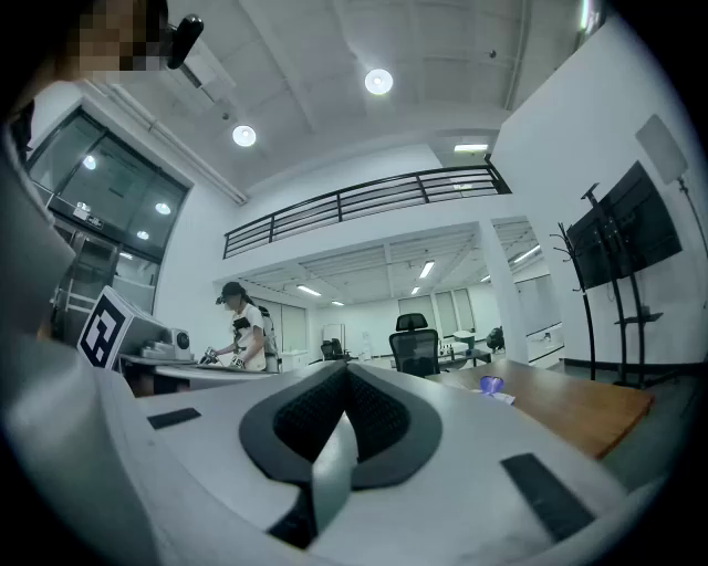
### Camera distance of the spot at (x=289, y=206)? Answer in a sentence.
From the look of it, the spot at (x=289, y=206) is 11.0 feet from the camera.

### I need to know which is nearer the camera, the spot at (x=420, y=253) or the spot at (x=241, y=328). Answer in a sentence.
The spot at (x=420, y=253) and the spot at (x=241, y=328) differ in depth, and the closer of them is the spot at (x=241, y=328).

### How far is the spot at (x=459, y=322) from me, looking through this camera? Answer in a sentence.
The spot at (x=459, y=322) appears at a camera distance of 18.1 feet.

